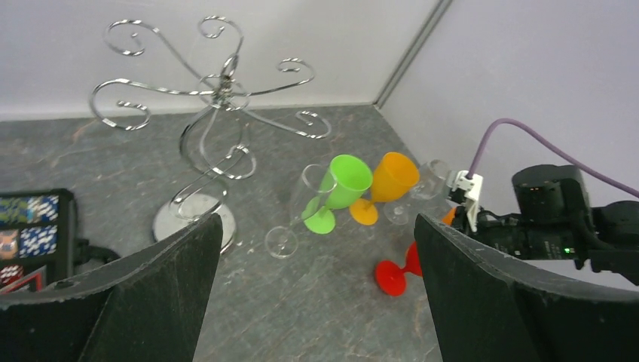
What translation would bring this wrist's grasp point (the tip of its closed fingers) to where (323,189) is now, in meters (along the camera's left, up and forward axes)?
(0.000, 0.007, 0.367)

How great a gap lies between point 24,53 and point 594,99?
41.58 inches

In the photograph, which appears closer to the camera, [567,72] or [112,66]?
[112,66]

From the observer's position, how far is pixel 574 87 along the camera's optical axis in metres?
0.678

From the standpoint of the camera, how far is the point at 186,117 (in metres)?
0.742

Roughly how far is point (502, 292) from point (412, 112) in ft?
3.309

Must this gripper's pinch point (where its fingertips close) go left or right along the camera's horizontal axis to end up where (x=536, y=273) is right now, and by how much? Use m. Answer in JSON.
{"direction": "right", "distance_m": 0.056}

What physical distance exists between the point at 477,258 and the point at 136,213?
603 millimetres

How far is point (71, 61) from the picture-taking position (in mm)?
581

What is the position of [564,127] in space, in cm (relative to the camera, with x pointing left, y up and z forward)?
(-52.5, 11.9, 70.7)

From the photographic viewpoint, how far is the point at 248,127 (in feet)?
2.611

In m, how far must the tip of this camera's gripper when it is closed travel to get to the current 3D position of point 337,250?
0.545

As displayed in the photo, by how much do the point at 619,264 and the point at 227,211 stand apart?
0.569 m

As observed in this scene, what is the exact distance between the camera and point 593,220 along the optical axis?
0.373 metres

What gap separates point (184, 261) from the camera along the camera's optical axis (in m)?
0.107

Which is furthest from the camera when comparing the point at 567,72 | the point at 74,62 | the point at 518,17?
the point at 518,17

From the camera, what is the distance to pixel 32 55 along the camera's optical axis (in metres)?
0.547

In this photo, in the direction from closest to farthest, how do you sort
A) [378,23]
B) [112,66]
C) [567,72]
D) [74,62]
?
[74,62]
[112,66]
[567,72]
[378,23]

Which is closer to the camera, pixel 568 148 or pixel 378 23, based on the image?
pixel 568 148

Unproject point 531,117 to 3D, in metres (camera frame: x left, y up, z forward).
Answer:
(-0.484, 0.151, 0.755)

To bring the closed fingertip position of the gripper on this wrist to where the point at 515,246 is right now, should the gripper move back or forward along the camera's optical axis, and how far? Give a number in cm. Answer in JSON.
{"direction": "forward", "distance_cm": 26.4}

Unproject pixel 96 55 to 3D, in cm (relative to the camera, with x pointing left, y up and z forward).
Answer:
(42.0, 23.3, 59.4)

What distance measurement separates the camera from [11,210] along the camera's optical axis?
438 mm

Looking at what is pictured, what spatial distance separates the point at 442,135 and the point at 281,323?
2.275ft

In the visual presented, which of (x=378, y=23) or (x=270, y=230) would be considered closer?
(x=270, y=230)

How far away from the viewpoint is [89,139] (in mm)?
616

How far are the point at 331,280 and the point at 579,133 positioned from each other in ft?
1.991
